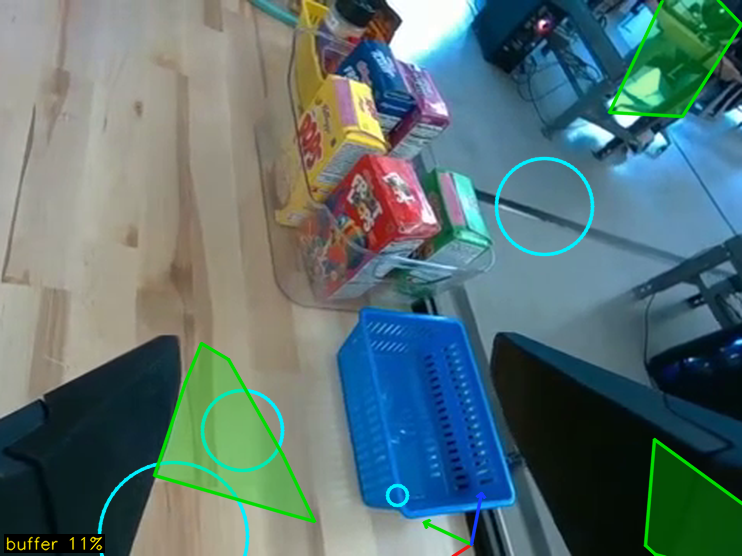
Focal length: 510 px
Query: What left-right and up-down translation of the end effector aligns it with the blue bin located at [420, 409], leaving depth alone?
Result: right by 3.7 inches; down by 8.4 inches
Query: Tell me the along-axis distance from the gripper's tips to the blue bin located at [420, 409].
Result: 11.1 inches
